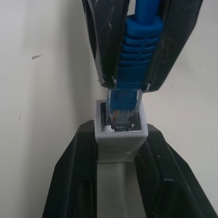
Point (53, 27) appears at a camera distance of 133 millimeters.
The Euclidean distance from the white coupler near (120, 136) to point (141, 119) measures 11 millimeters.
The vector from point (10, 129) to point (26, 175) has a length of 28 millimeters.
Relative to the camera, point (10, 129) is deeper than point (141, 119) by 24 millimeters.
